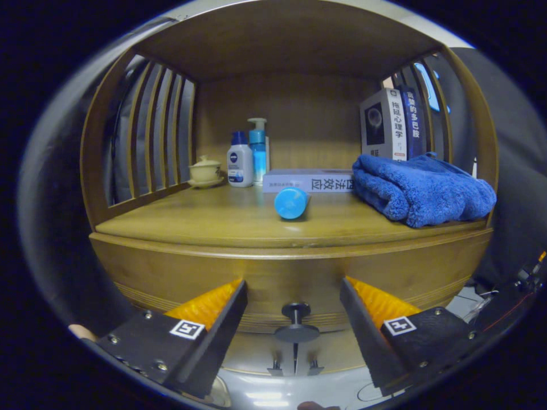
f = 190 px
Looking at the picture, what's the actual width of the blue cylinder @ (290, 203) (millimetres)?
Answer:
Around 32 mm.
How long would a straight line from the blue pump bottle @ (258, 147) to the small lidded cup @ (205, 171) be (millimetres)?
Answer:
Around 134 mm.
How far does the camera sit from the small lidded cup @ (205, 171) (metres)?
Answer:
Around 0.374 m.
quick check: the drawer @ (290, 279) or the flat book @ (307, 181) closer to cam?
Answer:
The drawer.
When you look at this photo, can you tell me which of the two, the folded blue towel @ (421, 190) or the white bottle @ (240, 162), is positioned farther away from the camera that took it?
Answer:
The white bottle.
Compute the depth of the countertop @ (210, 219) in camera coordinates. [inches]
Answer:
Around 7.6 in.
